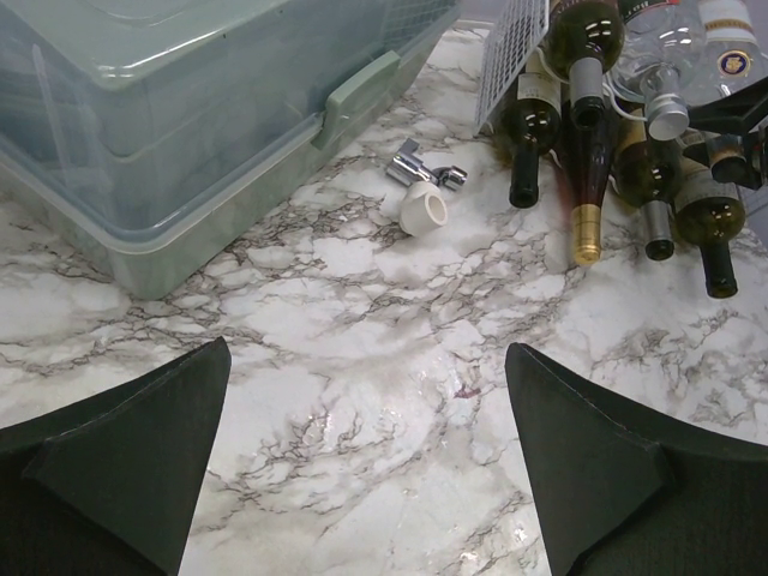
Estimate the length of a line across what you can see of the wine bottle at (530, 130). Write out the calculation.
Actual size ≈ 6.8 cm
Edge pixels: (498, 120), (556, 139)
Size in pixels = √((556 - 498)² + (139 - 120)²) = 61 px
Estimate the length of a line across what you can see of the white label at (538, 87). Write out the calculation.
Actual size ≈ 4.9 cm
Edge pixels: (518, 81), (559, 95)
Size in pixels = √((559 - 518)² + (95 - 81)²) = 43 px
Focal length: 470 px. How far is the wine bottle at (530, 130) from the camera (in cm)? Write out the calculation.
Depth = focal length × actual size / size in pixels = 470 × 6.8 / 61 = 52.4 cm
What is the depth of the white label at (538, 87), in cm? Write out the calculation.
Depth = focal length × actual size / size in pixels = 470 × 4.9 / 43 = 53.6 cm
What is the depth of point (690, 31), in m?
0.471
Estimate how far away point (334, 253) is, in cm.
43.2
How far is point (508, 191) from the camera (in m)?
0.551
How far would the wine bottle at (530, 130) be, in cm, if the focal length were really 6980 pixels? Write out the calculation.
Depth = focal length × actual size / size in pixels = 6980 × 6.8 / 61 = 778.1 cm
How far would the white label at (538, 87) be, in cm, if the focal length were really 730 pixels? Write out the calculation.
Depth = focal length × actual size / size in pixels = 730 × 4.9 / 43 = 83.2 cm
